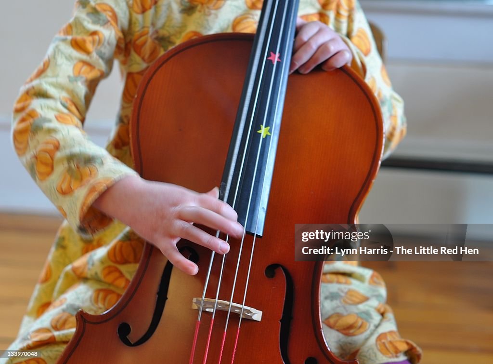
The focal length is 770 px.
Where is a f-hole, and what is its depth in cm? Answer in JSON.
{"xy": [159, 302], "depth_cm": 73.9}
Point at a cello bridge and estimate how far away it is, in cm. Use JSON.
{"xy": [226, 307], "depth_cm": 71.5}
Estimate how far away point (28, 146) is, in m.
0.823
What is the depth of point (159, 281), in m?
0.754
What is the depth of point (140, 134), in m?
0.840
